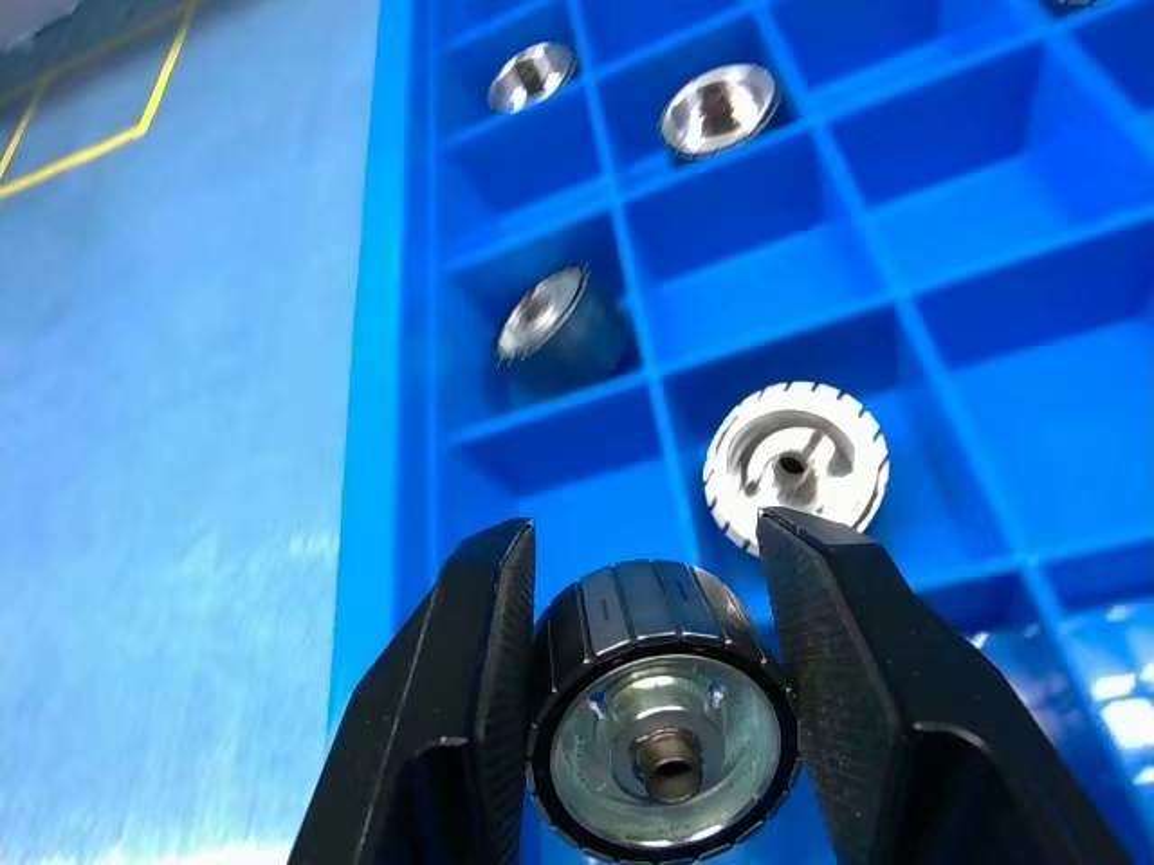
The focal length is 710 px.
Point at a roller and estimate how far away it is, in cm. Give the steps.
Pixel: (666, 732)
Edges: (531, 711), (792, 711)
Apparent size = 792 - 531 = 261 px
Actual size ≈ 3.2 cm
Distance = focal length × actual size / apparent size = 710 × 3.2 / 261 = 8.7 cm
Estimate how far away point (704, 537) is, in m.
0.159
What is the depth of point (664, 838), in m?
0.089
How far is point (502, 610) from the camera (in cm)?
7.9
